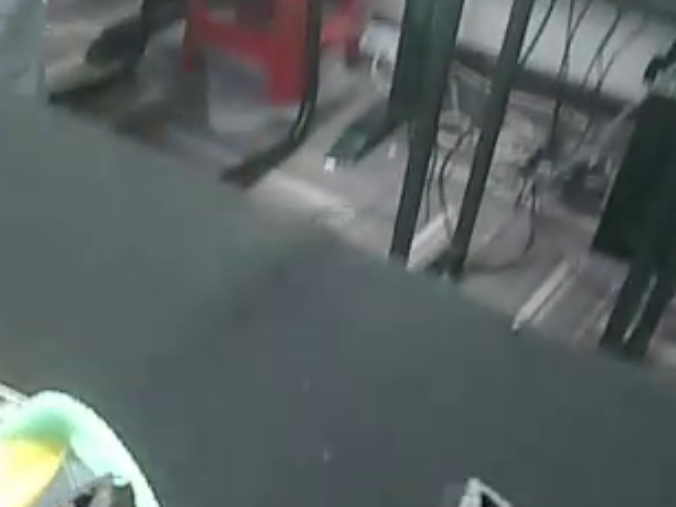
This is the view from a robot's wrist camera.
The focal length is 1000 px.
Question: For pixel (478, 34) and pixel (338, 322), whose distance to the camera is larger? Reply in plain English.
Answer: Pixel (478, 34) is the farther one.

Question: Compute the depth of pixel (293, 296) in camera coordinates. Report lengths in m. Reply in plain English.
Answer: Roughly 0.54 m from the viewpoint.

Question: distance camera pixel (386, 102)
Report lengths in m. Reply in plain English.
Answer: Close to 2.21 m.

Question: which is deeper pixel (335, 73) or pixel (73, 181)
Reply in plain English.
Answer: Pixel (335, 73) is further.

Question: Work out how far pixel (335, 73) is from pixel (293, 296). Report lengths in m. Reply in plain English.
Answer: Approximately 1.85 m.

